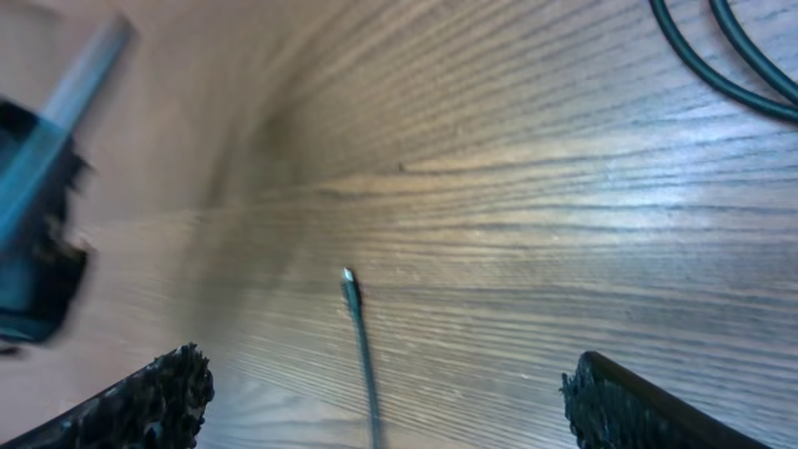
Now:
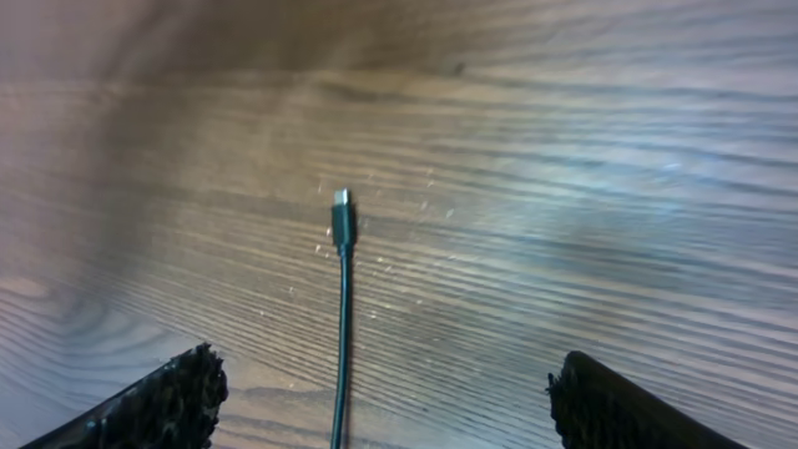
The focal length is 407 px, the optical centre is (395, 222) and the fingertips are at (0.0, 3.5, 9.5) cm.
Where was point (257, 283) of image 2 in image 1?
[309, 343]
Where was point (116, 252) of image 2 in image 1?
[224, 331]
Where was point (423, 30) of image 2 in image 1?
[372, 142]
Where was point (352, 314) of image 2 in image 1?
[370, 359]
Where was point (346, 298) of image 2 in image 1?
[363, 347]
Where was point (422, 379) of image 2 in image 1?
[424, 403]
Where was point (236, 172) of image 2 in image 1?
[281, 264]
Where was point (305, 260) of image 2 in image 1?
[335, 323]
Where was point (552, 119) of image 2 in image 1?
[469, 196]
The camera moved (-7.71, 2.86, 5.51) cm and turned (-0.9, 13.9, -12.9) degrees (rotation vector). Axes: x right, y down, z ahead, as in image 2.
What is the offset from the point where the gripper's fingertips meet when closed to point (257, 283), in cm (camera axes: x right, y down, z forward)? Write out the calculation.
Match in image 1: (309, 343)
Lens distortion: small
Corrected for the turn = (309, 343) rotated by (0.9, -13.9, 12.9) degrees = (172, 311)
Disparity in x = 172 − 257 = -85 px
Pixels from centre = 172 − 395 = -223 px
Depth = (focal length × move right − pixels from centre × move ahead) ÷ disparity = (407 × (-7.71) − (-223) × 5.51) ÷ (-85) = (-3137.97 − (-1228.73)) ÷ (-85) = -1909.24 ÷ (-85) = 22.5 cm
Right of the camera = (x − centre x) × depth ÷ focal length = (257 − 395) × 22.5 ÷ 407 = -7.6 cm
Down from the camera = (y − centre y) × depth ÷ focal length = (283 − 222) × 22.5 ÷ 407 = 3.4 cm
From the fingertips = (right, down, depth) − fingertips = (-7.6, 3.4, 22.5) − (0.0, 3.5, 9.5) = (-7.6, -0.1, 13.0) cm
Between the fingers? no
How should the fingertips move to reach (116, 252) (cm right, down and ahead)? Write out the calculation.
Match in image 1: (224, 331)
Lens distortion: small
Corrected for the turn = (224, 331) rotated by (0.9, -13.9, 12.9) degrees = (69, 281)
Disparity in x = 69 − 116 = -47 px
Pixels from centre = 69 − 395 = -326 px
Depth = (focal length × move right − pixels from centre × move ahead) ÷ disparity = (407 × (-7.71) − (-326) × 5.51) ÷ (-47) = (-3137.97 − (-1796.26)) ÷ (-47) = -1341.71 ÷ (-47) = 28.5 cm
Right of the camera ≈ -19.8 cm
Down from the camera ≈ 2.2 cm
From the fingertips = (right, down, depth) − fingertips = (-19.8, 2.2, 28.5) − (0.0, 3.5, 9.5) = (-19.8, -1.3, 19.0) cm
Between the fingers? no
